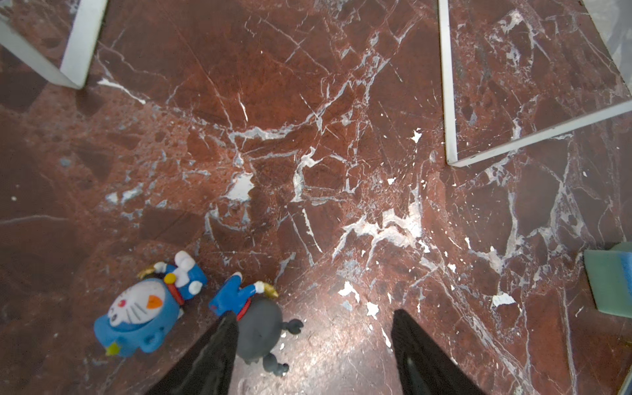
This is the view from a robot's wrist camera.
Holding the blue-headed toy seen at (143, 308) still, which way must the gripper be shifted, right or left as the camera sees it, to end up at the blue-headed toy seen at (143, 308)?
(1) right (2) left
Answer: 2
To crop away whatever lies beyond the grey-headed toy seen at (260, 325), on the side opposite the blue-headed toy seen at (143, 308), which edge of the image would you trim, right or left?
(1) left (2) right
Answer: 2
